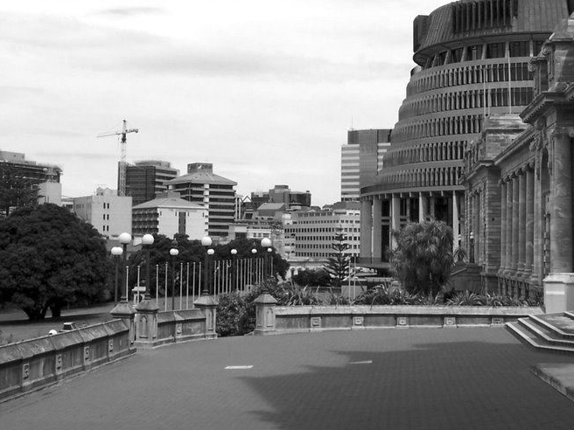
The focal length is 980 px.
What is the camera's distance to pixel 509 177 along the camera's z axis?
2410 inches

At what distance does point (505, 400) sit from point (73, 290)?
5673 centimetres

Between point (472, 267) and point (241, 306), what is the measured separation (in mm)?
31173

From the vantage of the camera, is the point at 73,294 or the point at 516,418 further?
the point at 73,294

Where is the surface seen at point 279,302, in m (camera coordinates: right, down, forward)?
(-0.29, 3.44, 38.70)

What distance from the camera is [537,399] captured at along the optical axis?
16.8 m

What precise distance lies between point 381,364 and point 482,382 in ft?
13.4

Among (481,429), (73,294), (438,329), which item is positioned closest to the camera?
(481,429)

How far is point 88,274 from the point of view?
71.2 metres

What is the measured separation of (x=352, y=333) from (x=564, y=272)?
1097 cm

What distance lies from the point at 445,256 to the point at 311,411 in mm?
37237

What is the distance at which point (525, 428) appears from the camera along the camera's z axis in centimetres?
1406

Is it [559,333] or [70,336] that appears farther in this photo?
[559,333]

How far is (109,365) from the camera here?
77.6 feet

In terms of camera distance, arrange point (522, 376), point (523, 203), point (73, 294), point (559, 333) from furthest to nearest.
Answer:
point (73, 294), point (523, 203), point (559, 333), point (522, 376)

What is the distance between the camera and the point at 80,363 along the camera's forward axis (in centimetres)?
2164

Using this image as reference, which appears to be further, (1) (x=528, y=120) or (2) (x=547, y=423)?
(1) (x=528, y=120)

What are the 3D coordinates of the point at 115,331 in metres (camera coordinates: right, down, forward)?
(-4.29, 2.91, 24.60)

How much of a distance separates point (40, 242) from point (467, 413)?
190 ft

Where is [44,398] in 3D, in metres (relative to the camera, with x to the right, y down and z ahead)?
(-4.45, 3.35, 18.08)

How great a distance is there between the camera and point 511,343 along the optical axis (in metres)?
28.4

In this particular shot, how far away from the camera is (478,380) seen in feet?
64.4

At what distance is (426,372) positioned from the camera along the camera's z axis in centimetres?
2124
